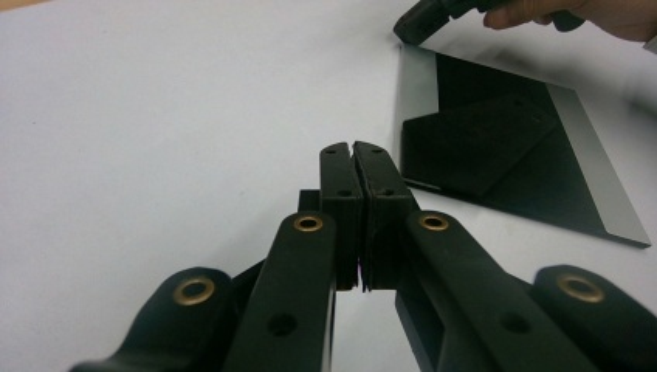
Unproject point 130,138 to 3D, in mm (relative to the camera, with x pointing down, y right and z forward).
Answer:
(-26, -108, 183)

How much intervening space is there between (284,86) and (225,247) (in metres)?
0.13

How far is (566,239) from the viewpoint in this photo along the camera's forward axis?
0.20 meters

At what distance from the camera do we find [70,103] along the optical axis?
0.627 feet

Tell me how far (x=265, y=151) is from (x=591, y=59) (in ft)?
1.30

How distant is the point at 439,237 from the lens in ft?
0.23

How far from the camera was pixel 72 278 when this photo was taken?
0.13m

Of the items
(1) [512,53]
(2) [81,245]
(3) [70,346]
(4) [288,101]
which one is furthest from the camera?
(1) [512,53]

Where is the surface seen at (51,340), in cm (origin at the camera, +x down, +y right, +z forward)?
(5.5, -9.9, 12.0)

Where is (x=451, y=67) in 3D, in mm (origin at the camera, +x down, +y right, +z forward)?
(-106, 110, 299)

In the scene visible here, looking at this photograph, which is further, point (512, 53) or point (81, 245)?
point (512, 53)

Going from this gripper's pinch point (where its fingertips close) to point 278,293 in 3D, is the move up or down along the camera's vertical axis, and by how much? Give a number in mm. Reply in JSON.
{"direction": "down", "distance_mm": 23}

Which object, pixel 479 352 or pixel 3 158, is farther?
pixel 3 158

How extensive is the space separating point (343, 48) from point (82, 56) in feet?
0.62

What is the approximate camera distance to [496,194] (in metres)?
0.21

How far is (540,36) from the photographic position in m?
0.39

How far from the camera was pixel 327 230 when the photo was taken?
74 mm

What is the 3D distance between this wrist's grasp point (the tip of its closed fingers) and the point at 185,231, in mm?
90

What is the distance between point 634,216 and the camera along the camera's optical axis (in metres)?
0.22

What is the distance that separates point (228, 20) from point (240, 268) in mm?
224

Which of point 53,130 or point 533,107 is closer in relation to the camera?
point 53,130

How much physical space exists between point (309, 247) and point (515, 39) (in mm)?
408

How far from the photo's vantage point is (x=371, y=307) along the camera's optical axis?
0.491 feet

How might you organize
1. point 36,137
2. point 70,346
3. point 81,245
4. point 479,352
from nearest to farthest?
point 479,352, point 70,346, point 81,245, point 36,137

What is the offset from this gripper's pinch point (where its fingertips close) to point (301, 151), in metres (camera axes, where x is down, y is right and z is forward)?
(-0.016, -0.021, 0.094)

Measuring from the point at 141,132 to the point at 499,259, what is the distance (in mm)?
208

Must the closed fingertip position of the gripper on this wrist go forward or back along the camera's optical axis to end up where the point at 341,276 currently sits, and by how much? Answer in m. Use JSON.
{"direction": "back", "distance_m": 0.022}
